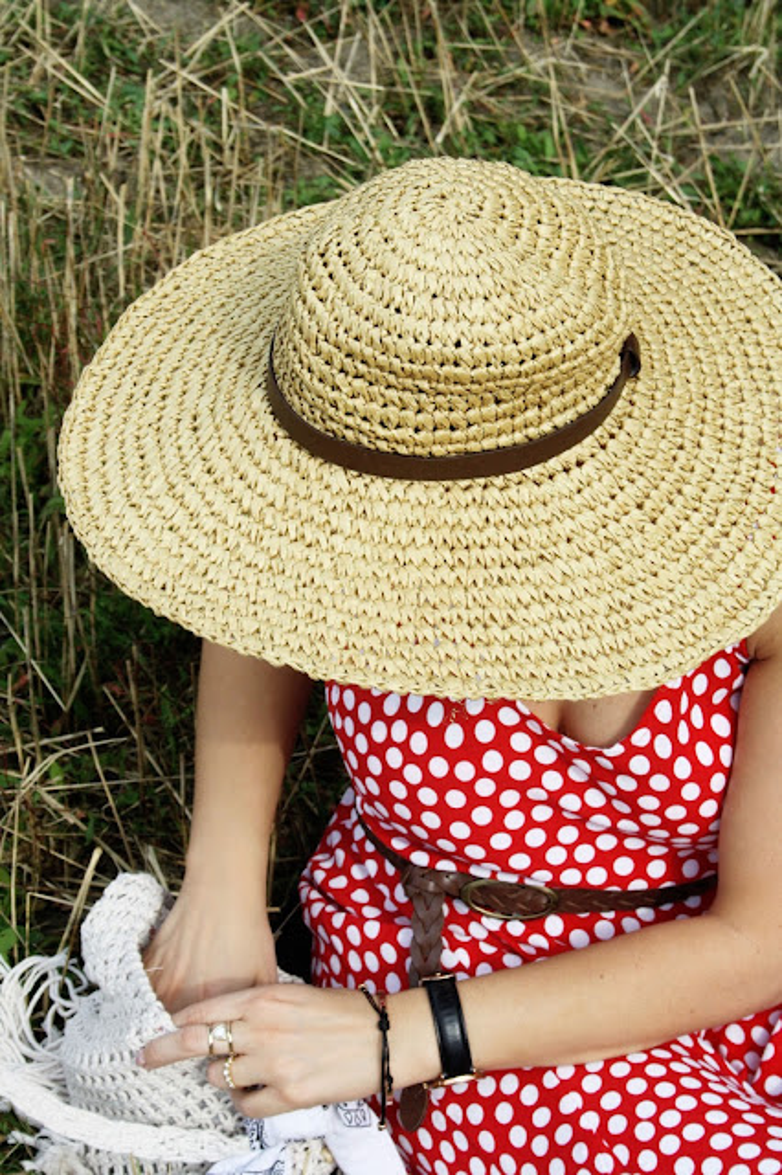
Physically, the black bracelet at (382, 1051) is about 0.08 m in length.
From where the picture was taken, the braided leather belt is about 1.18 m away.
The physical width of the hat crown comes out to 0.17 m.
The z-distance from the camera to the belt buckle is 1.18 m.
The scene depth at the black bracelet at (382, 1051) is 1.14 m.
The distance between the lens and the hat crown is 0.97 m.
